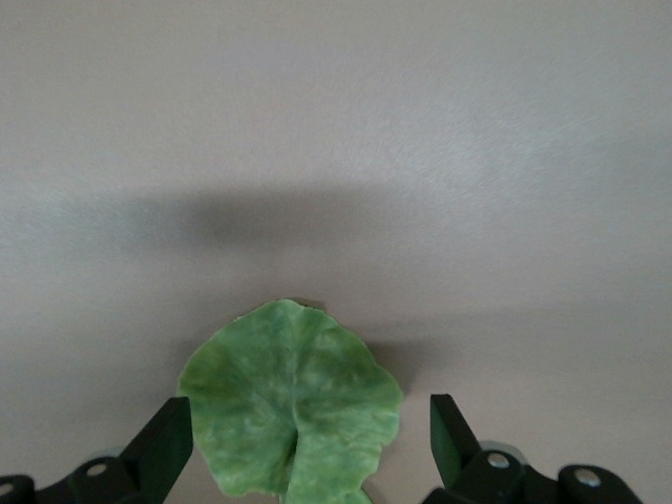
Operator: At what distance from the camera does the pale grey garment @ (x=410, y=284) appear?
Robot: not in frame
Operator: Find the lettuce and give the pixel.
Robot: (x=289, y=410)
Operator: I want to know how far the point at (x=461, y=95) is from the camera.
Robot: 0.196 metres
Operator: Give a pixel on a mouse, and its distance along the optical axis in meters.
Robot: not in this picture
